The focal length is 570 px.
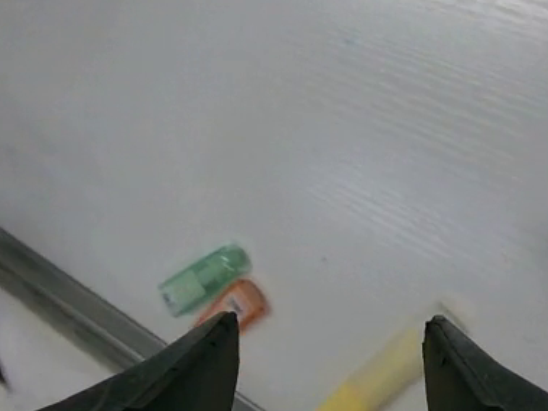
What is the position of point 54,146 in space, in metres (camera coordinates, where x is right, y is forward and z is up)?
(-0.167, 0.465, 0.044)

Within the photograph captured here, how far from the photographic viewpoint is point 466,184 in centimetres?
26.1

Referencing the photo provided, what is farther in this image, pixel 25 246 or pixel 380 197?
pixel 25 246

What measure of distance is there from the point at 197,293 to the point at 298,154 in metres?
0.128

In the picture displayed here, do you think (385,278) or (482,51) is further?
(385,278)

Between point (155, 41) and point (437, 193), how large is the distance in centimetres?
20.0

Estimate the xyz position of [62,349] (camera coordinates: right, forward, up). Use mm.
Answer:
(-192, 539, -133)

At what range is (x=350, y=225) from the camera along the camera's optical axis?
0.309m

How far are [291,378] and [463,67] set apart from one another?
22.5 centimetres

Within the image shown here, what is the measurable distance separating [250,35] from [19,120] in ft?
0.827

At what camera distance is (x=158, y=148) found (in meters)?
0.390

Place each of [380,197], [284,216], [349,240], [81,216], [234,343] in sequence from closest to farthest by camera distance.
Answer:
1. [234,343]
2. [380,197]
3. [349,240]
4. [284,216]
5. [81,216]

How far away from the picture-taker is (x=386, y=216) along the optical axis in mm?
293

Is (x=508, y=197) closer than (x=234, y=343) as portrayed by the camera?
No

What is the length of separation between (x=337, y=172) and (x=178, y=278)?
5.89 inches

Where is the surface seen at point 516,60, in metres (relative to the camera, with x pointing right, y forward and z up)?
(0.102, 0.233, 0.062)

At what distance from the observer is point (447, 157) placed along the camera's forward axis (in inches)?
10.36

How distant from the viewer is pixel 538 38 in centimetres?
22.6

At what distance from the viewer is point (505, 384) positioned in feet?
0.292

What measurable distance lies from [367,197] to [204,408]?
19.7cm

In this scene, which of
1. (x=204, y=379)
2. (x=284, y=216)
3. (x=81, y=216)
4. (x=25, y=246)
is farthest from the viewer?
(x=25, y=246)

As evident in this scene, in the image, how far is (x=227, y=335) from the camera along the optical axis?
0.453 feet

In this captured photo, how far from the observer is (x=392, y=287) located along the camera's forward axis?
0.301 metres
